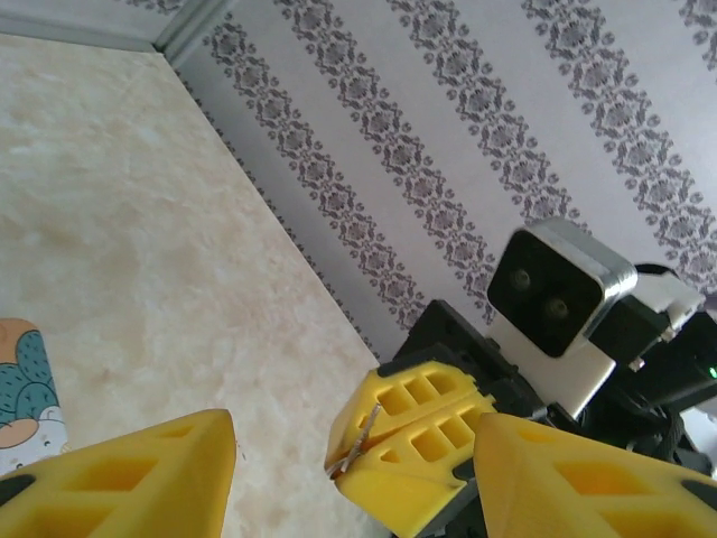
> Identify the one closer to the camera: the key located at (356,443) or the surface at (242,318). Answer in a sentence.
Comparing how far the key located at (356,443) and the surface at (242,318) are from the camera, the nearer is the key located at (356,443).
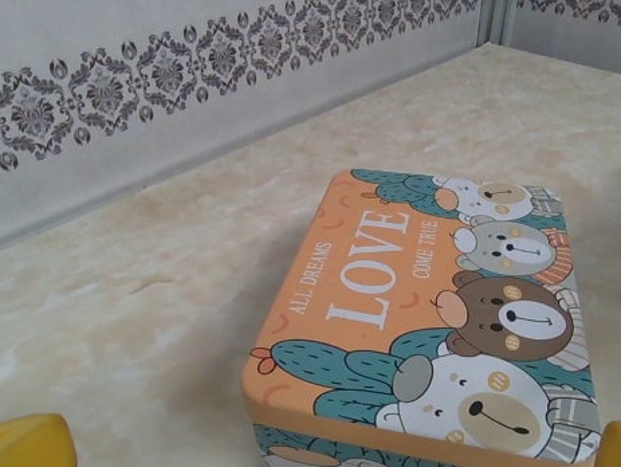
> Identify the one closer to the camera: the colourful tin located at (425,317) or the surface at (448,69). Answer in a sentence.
Comparing how far the colourful tin located at (425,317) and the surface at (448,69) are from the camera, the nearer is the colourful tin located at (425,317).
